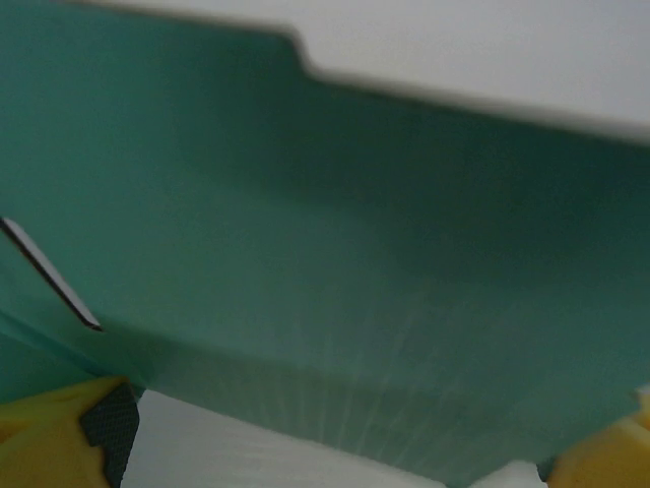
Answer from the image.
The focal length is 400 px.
Between pixel <55, 427> and pixel <149, 468>, which is further from where the shot was taken?
A) pixel <55, 427>
B) pixel <149, 468>
Answer:
B)
Give the depth of pixel <102, 384> relative to the camera.
A) 4 centimetres
B) 17 centimetres
C) 8 centimetres
D) 2 centimetres
Answer:
C)
please estimate depth for pixel <124, 446>
A) 14 centimetres
B) 23 centimetres
C) 9 centimetres
D) 36 centimetres
Answer:
C)
What depth would a depth sensor at the camera report for pixel <30, 418>?
A) 12 centimetres
B) 21 centimetres
C) 4 centimetres
D) 7 centimetres
Answer:
D)
What's the z-distance of pixel <124, 415> from the camera?
A) 5 centimetres
B) 3 centimetres
C) 9 centimetres
D) 16 centimetres
Answer:
C)
quick q: pixel <93, 418> under 3.3 centimetres from the cam?
A) Yes
B) No
Answer:
B)
What is the distance between pixel <93, 418> and pixel <30, 418>, measured point to point? (in centimeters) No need to be exact.
Answer:
1 centimetre.
